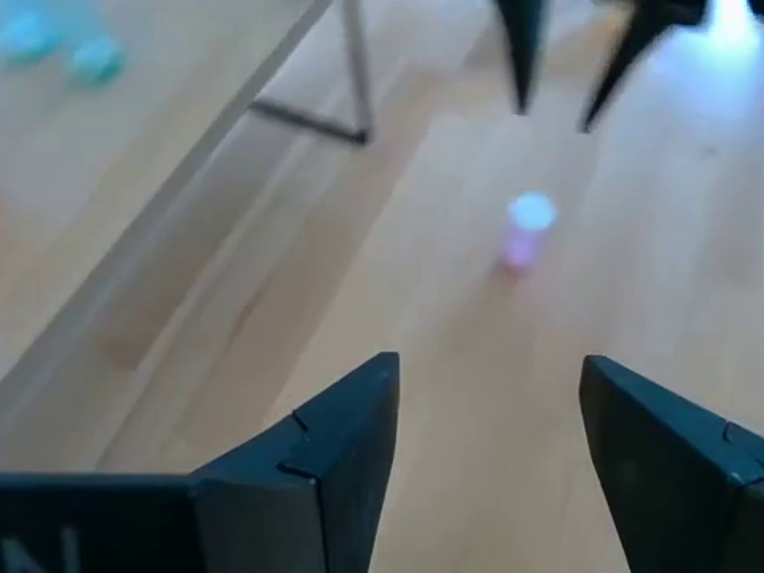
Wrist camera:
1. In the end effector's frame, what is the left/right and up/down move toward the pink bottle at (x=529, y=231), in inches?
Right 1.7 in, down 0.9 in
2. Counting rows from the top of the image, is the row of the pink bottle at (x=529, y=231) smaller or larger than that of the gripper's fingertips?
Smaller
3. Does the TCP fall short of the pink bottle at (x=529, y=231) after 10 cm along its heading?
Yes
